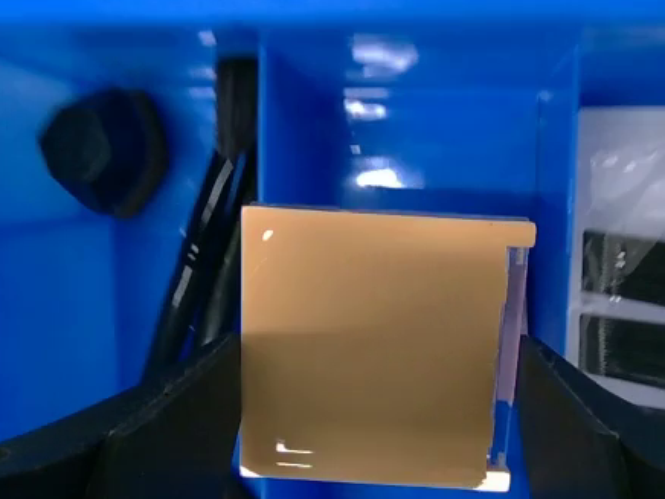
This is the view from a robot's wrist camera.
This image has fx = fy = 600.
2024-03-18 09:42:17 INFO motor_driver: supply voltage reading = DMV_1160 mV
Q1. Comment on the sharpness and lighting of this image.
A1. The image is somewhat soft and blurry, with bright glare reflecting off the shiny surfaces.

Q2. Does the black round knob near column 104, row 153 surpass 9.6 centimeters in width? (yes/no)
A2. no

Q3. The blue bin near column 421, row 49 and the black round knob near column 104, row 153: which is further from the camera?
A3. black round knob

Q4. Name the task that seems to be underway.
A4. Picking or placing a tan-orange square object in a blue divided container

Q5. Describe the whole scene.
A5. A flat, squarish tan-orange object sits between two dark gripper fingers above a blue divided container. The left compartment holds a black knob-like object and some long black-handled items, while a pale item with dark rectangular patches is on the right.

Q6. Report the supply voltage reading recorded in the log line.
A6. DMV_1160 mV

